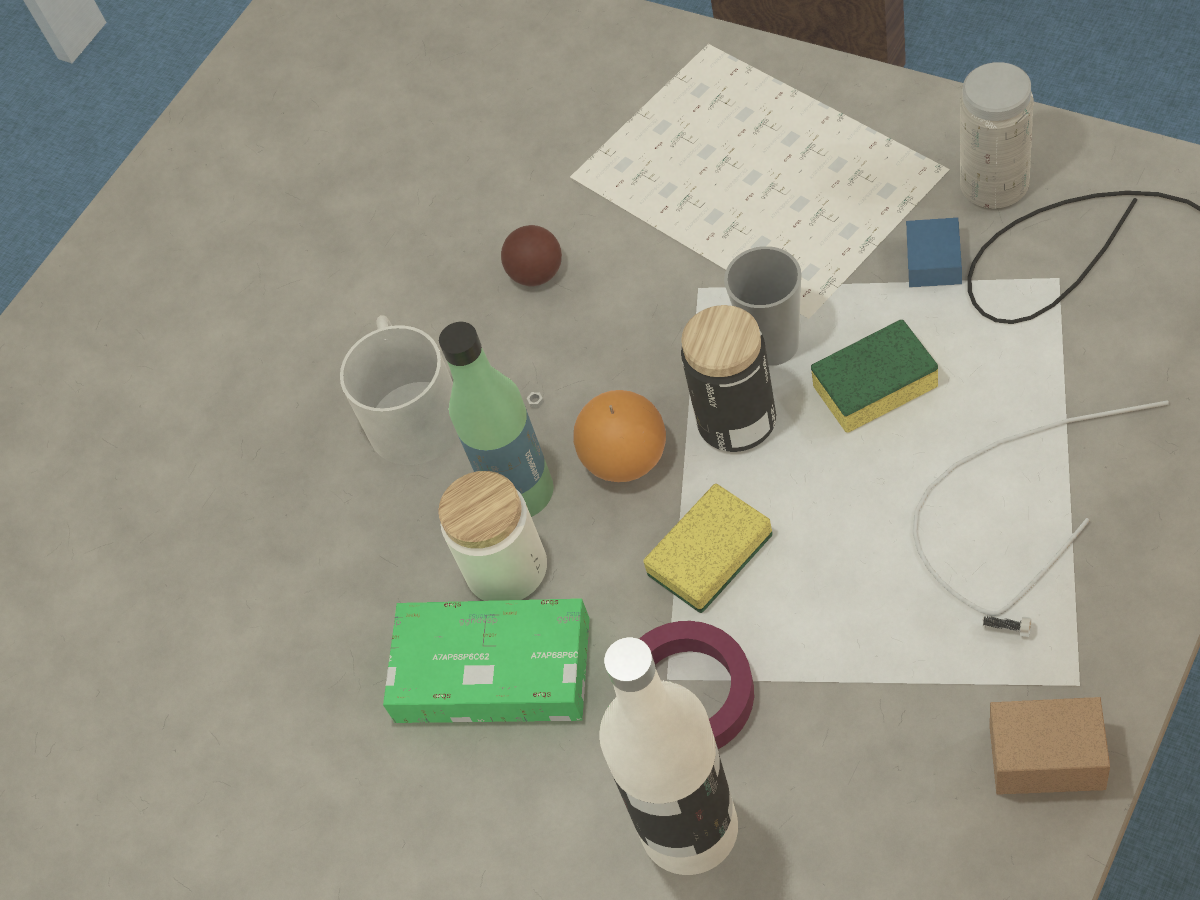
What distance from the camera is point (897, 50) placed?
9.574ft

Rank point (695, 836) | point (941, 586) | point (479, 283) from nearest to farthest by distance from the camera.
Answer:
point (695, 836), point (941, 586), point (479, 283)

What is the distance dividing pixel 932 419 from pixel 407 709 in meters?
0.506

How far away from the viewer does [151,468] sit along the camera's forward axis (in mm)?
1645

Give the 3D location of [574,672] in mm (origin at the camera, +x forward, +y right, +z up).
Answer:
(1420, -20, -177)

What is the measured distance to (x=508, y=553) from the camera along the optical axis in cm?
143.7

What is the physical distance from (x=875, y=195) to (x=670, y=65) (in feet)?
0.899

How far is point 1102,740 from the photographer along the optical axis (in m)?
1.307

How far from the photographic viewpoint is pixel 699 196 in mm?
1704

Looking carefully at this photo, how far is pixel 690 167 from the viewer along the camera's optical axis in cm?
172.5

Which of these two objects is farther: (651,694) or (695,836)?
(695,836)

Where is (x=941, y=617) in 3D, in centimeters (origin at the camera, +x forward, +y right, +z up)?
(143.1, 27.3, -13.4)

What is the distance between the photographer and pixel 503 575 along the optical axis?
145.9 cm

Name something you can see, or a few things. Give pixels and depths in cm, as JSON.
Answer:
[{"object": "box", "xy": [488, 661], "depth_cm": 143.8}, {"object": "mug", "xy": [396, 381], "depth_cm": 163.3}]

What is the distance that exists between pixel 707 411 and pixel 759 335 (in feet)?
0.282

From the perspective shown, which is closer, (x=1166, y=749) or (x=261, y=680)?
(x=261, y=680)

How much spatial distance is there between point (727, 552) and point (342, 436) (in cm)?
38.8

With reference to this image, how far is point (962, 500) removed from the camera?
1.483 metres
